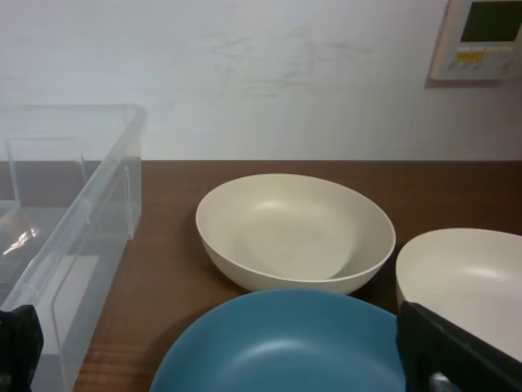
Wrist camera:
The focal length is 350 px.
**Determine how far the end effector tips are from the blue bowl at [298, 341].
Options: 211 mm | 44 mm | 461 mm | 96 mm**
211 mm

